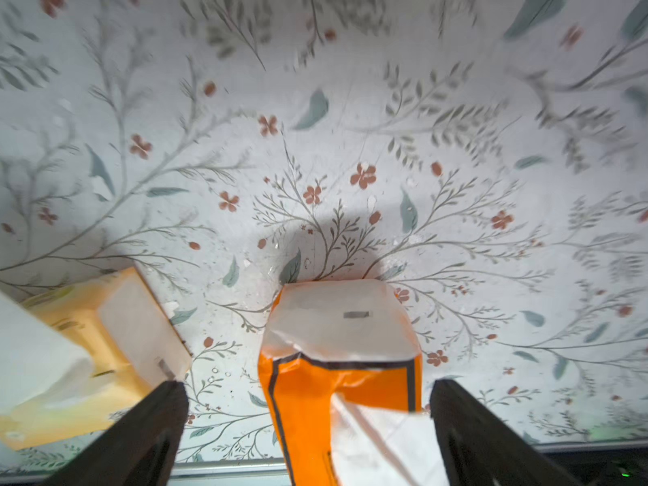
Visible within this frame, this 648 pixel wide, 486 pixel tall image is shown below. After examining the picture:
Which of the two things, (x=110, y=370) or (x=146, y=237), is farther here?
(x=146, y=237)

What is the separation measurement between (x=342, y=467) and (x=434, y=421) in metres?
0.088

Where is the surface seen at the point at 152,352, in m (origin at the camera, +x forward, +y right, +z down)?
(0.189, -0.121, 0.072)

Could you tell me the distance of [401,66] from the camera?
15.6 centimetres

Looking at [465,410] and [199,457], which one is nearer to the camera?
[465,410]

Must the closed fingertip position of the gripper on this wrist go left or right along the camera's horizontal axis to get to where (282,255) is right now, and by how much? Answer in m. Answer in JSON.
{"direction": "left", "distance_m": 0.028}

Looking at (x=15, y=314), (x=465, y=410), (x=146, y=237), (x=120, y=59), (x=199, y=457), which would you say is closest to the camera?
(x=465, y=410)

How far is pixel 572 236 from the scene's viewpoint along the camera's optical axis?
7.74 inches

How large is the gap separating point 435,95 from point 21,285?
32.4cm

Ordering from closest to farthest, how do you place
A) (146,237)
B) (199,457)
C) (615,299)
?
(146,237), (615,299), (199,457)

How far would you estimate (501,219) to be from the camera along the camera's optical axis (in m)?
0.191

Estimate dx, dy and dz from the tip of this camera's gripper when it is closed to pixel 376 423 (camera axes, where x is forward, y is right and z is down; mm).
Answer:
(51, 31, 41)

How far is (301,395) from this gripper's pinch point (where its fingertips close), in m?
0.059

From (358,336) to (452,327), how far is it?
0.364ft

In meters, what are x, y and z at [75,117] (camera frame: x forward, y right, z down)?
(0.162, -0.153, -0.073)

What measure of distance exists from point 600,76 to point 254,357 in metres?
0.294

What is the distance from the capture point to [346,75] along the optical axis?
15.7cm

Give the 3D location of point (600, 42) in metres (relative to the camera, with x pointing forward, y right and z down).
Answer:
(0.154, 0.152, -0.103)

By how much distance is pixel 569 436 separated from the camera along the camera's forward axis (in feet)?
0.923

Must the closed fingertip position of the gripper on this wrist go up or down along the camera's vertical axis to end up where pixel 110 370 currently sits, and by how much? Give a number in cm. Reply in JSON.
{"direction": "down", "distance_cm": 2.1}

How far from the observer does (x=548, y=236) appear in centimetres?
19.6

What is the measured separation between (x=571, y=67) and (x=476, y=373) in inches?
8.60

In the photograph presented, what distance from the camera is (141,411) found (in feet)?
0.238

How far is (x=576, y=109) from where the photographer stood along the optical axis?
16.6cm

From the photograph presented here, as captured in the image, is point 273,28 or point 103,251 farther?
point 103,251

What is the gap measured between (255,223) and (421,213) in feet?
0.377

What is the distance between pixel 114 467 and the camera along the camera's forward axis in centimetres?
5.8
